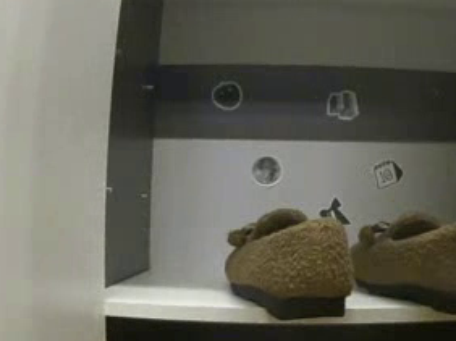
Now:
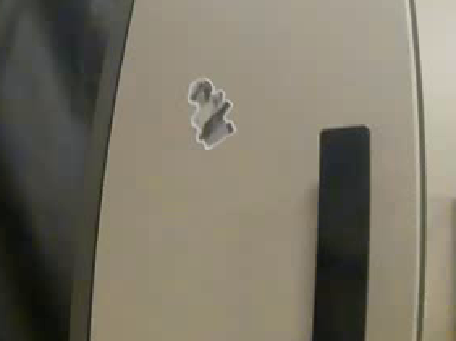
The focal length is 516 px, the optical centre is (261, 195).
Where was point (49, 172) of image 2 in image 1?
hidden
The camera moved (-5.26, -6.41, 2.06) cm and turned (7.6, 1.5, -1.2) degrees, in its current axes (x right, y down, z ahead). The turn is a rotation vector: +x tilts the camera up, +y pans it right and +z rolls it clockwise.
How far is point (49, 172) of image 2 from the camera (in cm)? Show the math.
Match in image 1: hidden, so can't triangulate
Estimated depth ~ 87.1 cm
